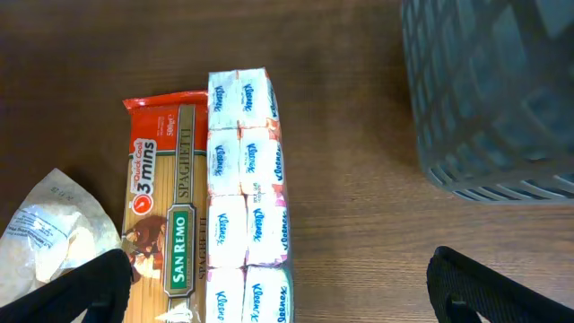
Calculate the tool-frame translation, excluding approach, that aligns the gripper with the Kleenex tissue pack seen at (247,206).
To center the Kleenex tissue pack seen at (247,206) on the tool axis, the gripper moves 3.1 cm to the left and 5.7 cm down.

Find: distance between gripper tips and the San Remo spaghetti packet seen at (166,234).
I'd put it at 19.9 cm.

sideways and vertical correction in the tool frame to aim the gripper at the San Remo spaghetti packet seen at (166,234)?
It's 10.9 cm to the left and 10.0 cm down.

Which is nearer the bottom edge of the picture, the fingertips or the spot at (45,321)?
The spot at (45,321) is closer to the bottom edge than the fingertips.

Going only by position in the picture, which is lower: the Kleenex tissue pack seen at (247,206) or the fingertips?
In the picture, the fingertips appear lower than the Kleenex tissue pack seen at (247,206).

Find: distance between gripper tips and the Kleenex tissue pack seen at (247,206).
I'd put it at 13.2 cm.

